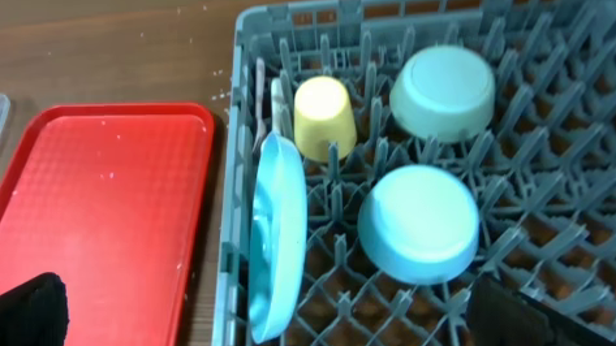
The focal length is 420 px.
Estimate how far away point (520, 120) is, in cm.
50.8
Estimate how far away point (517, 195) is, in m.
0.459
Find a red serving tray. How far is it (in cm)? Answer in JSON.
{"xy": [93, 219], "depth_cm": 54.8}
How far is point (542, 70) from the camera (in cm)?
49.7
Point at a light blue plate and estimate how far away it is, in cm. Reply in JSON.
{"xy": [284, 217], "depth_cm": 29.9}
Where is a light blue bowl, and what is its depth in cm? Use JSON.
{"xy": [420, 212], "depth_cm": 38.9}
